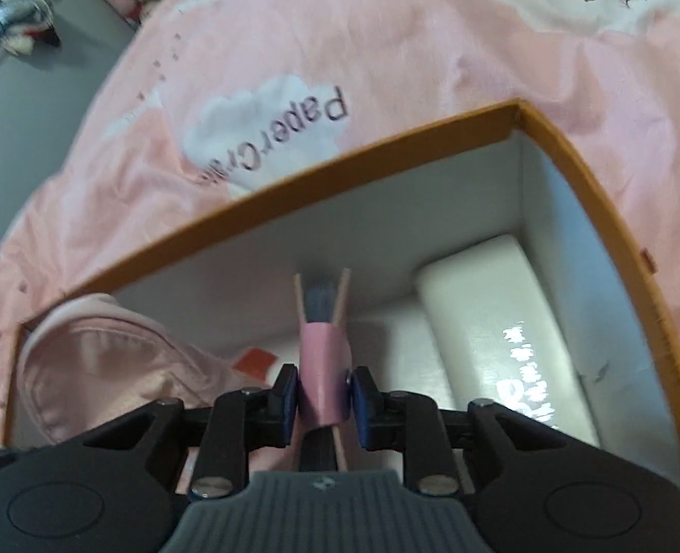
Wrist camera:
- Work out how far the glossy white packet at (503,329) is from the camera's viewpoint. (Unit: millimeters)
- 166 mm from the camera.
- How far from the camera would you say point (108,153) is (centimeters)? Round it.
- 37 cm, roughly.
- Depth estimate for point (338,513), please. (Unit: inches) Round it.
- Point (338,513) sits about 2 in away.
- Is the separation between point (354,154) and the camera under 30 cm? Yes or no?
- yes
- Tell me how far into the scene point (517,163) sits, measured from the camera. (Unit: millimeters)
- 142 mm.
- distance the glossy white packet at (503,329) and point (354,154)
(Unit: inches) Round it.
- Close to 4 in.
